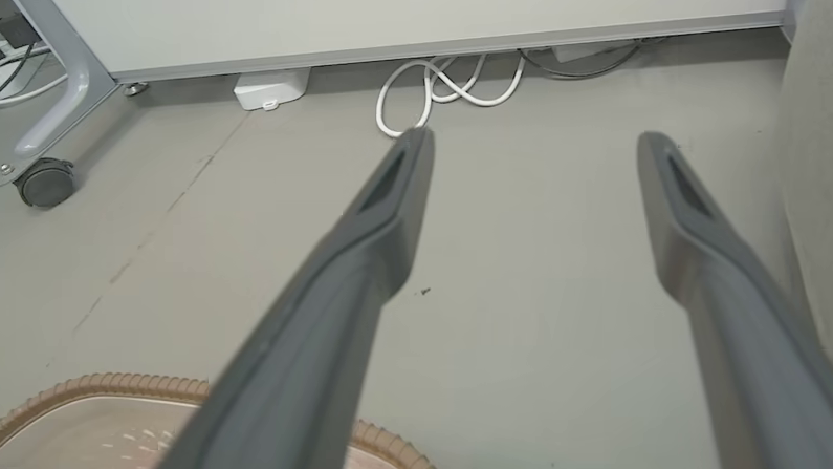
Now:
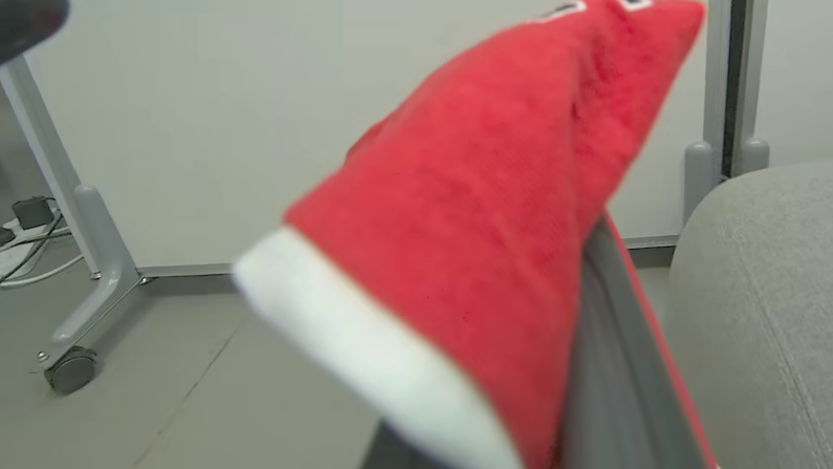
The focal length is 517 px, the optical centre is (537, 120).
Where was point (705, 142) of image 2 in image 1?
out of view
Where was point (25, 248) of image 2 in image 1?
[13, 65]
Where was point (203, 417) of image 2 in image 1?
[188, 230]
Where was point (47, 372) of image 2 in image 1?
[16, 186]
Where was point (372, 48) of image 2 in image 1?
out of view
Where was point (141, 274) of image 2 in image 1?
[118, 80]
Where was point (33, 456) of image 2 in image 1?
[9, 275]
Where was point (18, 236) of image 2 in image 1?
[7, 55]
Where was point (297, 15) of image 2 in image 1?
out of view
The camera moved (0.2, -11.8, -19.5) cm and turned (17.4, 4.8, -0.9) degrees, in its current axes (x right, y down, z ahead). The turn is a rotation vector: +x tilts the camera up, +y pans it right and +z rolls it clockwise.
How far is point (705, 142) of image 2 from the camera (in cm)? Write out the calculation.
Same point in image 1: out of view, so can't triangulate
Depth ≈ 75.3 cm
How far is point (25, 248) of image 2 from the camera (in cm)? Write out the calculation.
Same point in image 1: (13, 65)
Lens distortion: too large to triangulate
Depth ≈ 106.6 cm
